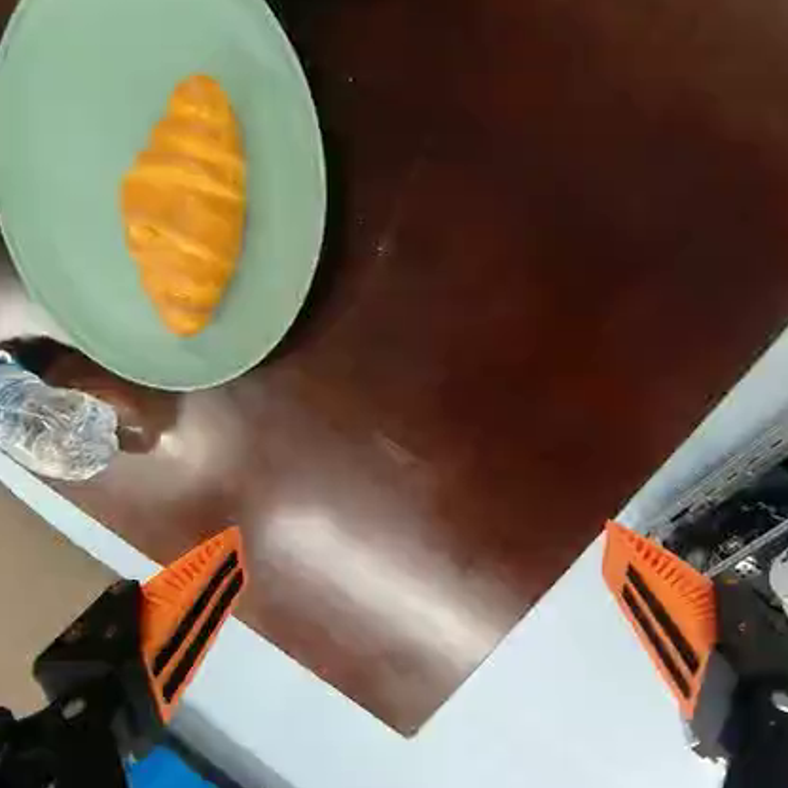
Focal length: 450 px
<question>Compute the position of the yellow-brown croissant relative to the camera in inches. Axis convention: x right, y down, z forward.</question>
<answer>(-5.1, -5.2, 9.6)</answer>
